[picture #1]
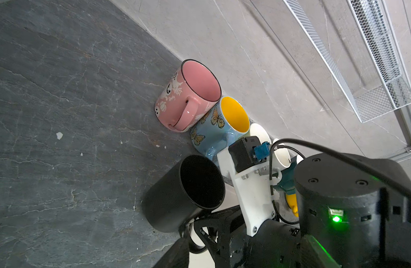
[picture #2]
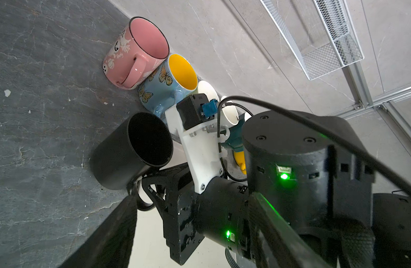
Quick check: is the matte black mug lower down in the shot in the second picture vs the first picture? No.
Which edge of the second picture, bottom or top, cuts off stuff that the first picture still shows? Top.
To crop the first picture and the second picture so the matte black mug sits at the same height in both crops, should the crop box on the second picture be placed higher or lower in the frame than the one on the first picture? Higher.
